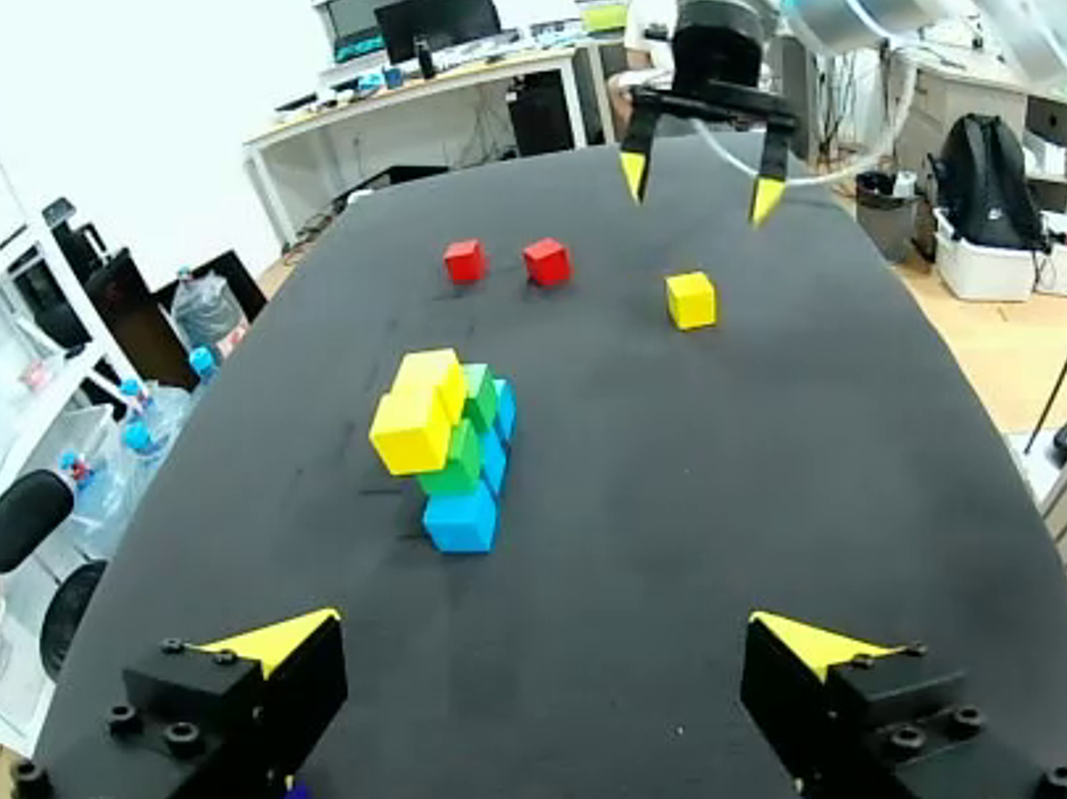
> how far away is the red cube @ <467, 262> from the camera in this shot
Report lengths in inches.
approximately 20.6 in
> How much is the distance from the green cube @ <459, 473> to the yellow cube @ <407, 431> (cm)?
approximately 4.2 cm
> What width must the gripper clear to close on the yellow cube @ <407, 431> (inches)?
approximately 1.6 in
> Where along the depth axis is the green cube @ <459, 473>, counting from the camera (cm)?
approximately 29.0 cm
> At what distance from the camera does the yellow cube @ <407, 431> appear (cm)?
approximately 26.2 cm
